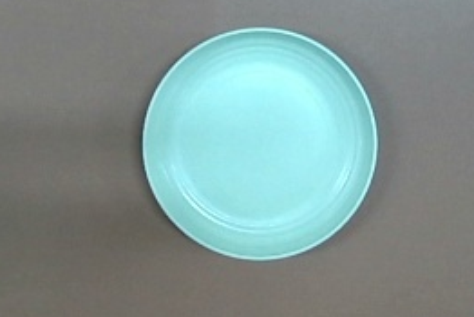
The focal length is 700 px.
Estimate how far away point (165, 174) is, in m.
0.597
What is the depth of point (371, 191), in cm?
61.7
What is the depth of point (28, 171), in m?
0.613
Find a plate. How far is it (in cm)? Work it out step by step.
Position in the image: (261, 142)
Edges: (179, 225), (342, 61)
Apparent size = sqrt((342 - 179)^2 + (225 - 61)^2) = 231 px
True size ≈ 19.8 cm
Distance from the camera = focal length * true size / apparent size = 700 * 19.8 / 231 = 60.0 cm
